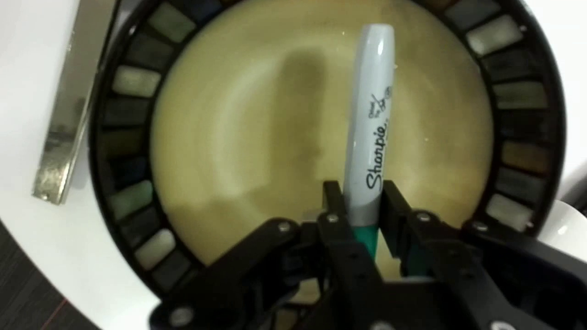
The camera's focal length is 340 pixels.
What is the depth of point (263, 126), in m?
0.176
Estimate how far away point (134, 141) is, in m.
0.141
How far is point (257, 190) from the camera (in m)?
0.183
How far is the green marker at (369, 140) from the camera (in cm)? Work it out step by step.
Physical size: about 1.7 cm
Opposite edges: (348, 138), (387, 142)
Apparent size = sqrt((387 - 348)^2 + (142 - 138)^2) = 39 px
Depth = focal length * physical size / apparent size = 340 * 1.7 / 39 = 14.8 cm
